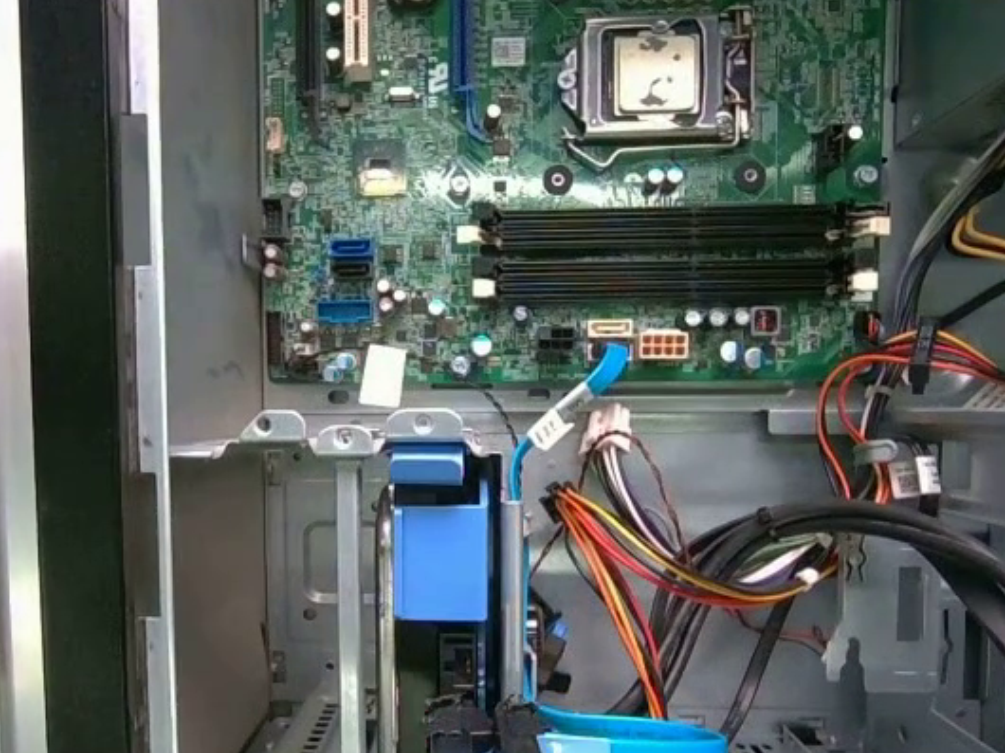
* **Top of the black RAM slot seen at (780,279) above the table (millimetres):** 19
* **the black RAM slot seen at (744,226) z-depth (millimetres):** 296
